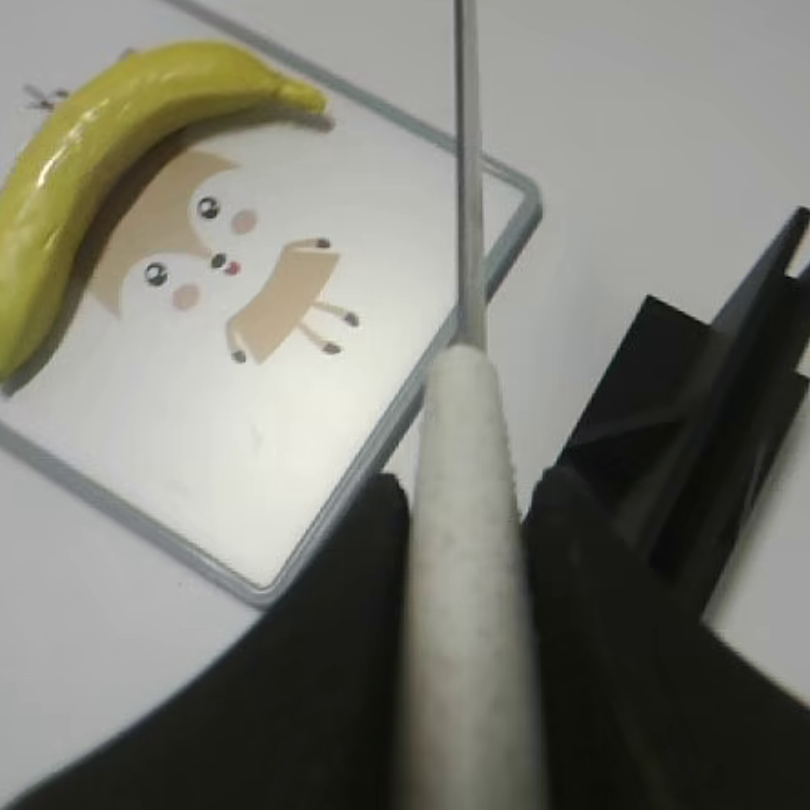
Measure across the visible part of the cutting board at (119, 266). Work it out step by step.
True span ≈ 21.5 cm
Opposite edges: (17, 454), (248, 33)
Apparent span = √((248 - 17)² + (454 - 33)²) = 480 px
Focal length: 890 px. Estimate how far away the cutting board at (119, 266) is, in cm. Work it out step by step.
Distance from the camera = focal length × true span / apparent span = 890 × 21.5 / 480 = 39.9 cm
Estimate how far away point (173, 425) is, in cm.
36.2
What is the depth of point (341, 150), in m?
0.403
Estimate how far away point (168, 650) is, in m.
0.343
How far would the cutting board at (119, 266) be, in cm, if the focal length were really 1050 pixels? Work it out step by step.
Distance from the camera = focal length × true span / apparent span = 1050 × 21.5 / 480 = 47.0 cm
